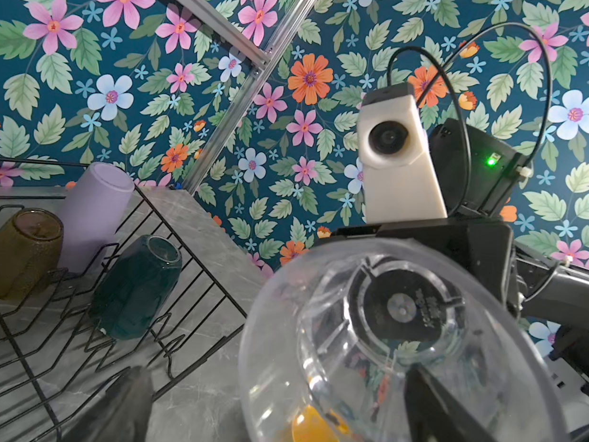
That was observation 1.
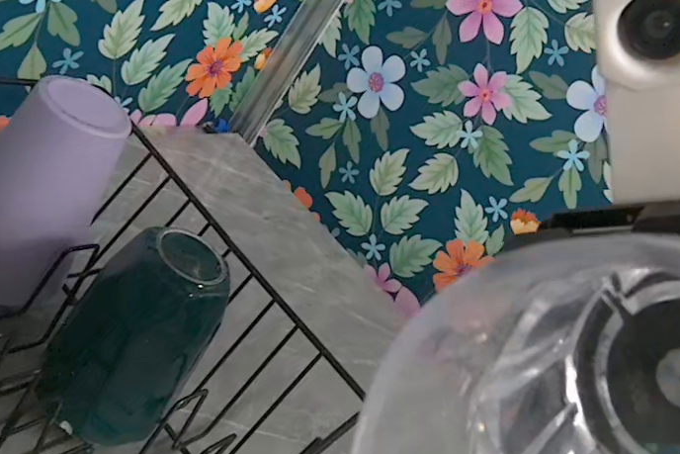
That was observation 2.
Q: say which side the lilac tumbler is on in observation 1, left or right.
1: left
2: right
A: 1
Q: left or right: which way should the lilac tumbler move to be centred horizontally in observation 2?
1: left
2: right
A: 2
